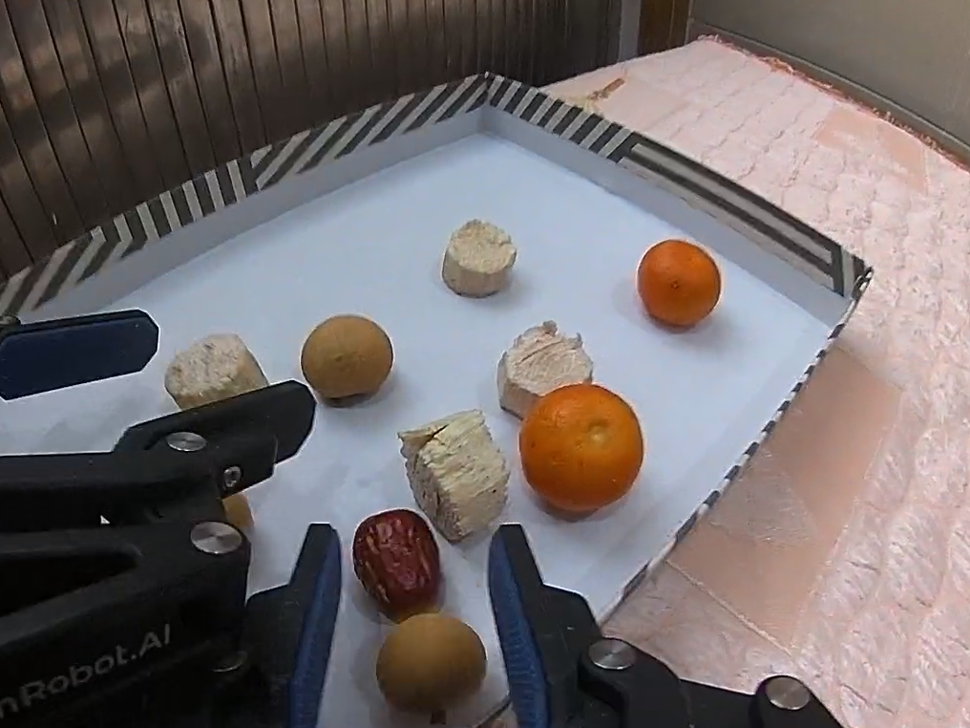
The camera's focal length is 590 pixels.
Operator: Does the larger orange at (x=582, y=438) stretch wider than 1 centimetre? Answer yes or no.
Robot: Yes
